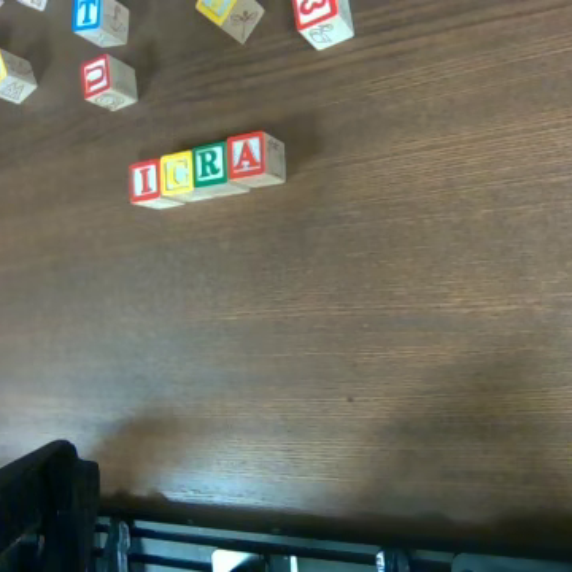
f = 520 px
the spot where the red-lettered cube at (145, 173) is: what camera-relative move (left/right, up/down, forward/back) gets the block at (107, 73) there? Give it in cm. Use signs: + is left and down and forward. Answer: [-3.7, +8.4, -1.6]
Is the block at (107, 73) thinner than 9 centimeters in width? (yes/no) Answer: yes
